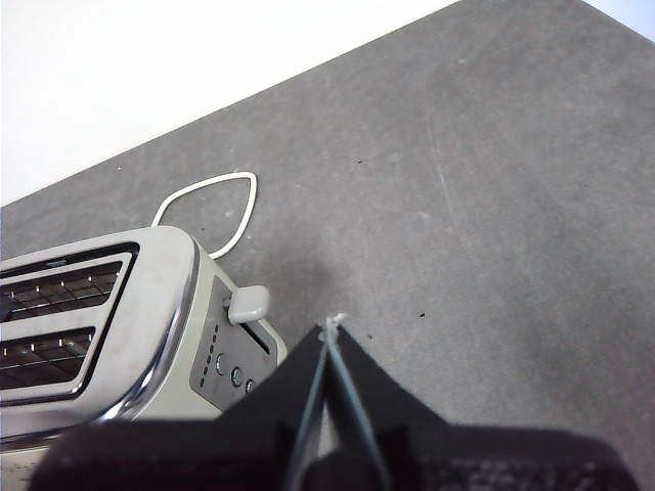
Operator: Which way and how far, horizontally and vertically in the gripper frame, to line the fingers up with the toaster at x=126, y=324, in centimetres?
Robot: Left 12.6 centimetres, down 7.4 centimetres
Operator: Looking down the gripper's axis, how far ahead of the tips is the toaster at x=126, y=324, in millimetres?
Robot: 128 millimetres
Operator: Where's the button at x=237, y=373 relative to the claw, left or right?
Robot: Left
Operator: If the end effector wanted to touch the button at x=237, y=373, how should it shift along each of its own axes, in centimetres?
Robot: Left 6.8 centimetres, down 13.0 centimetres, forward 15.4 centimetres
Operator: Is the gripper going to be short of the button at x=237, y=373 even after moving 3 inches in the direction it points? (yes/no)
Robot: Yes
